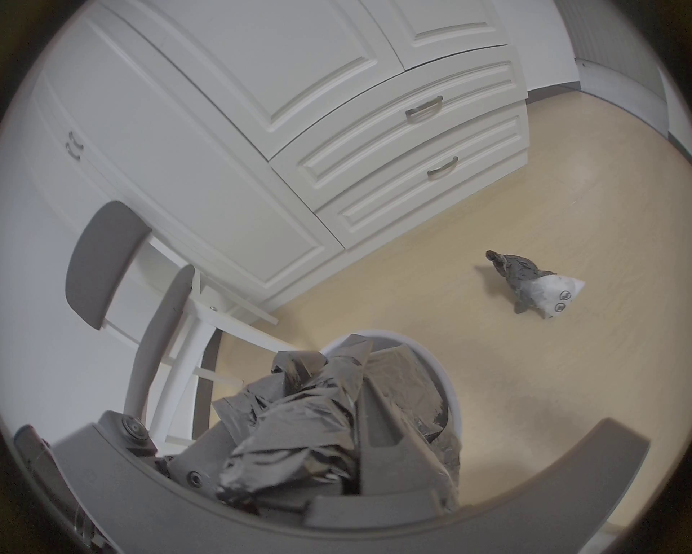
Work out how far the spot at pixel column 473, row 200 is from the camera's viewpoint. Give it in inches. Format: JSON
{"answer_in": 21.6}
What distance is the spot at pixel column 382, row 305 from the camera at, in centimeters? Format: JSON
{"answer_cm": 54.6}
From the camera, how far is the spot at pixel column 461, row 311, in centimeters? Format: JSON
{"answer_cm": 40.7}
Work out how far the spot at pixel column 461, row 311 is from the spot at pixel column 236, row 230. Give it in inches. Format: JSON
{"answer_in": 26.2}
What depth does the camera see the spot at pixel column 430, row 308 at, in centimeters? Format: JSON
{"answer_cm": 45.7}
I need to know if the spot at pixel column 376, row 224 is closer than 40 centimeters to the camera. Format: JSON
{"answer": false}
